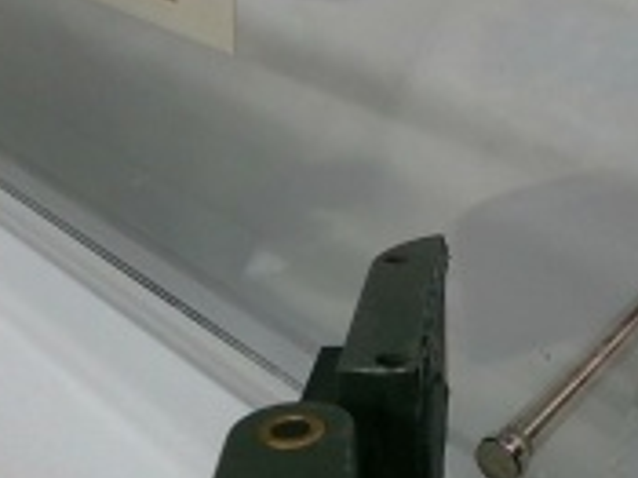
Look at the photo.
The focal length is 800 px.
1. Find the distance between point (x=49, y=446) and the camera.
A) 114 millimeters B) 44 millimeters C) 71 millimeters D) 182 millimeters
D)
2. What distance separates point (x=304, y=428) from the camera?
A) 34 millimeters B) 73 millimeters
B)
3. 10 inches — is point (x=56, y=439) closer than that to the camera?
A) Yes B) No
A)
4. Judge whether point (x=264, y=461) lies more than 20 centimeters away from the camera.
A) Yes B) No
B)
